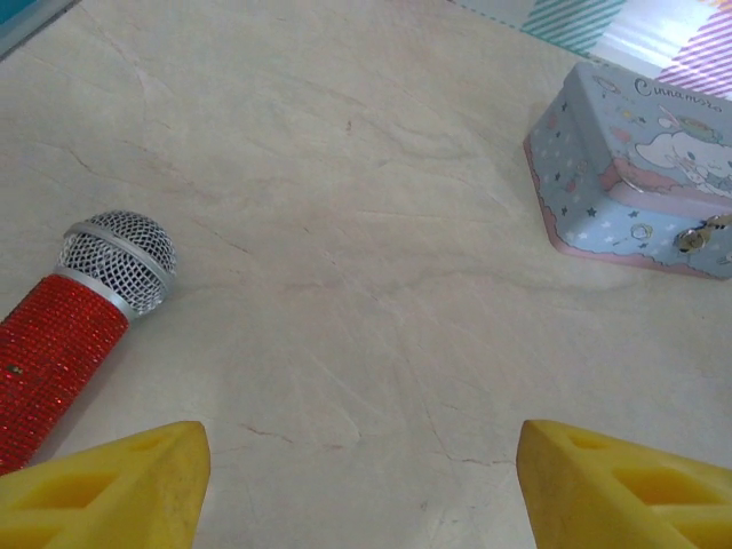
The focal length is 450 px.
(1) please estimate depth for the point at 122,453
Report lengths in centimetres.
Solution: 7.5cm.
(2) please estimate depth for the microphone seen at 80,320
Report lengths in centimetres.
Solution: 18.2cm.
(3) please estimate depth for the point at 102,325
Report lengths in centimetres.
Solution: 18.8cm.
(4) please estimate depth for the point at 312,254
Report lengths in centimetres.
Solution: 27.3cm.
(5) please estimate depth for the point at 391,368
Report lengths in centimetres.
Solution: 24.7cm.
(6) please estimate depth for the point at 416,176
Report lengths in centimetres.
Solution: 33.1cm.
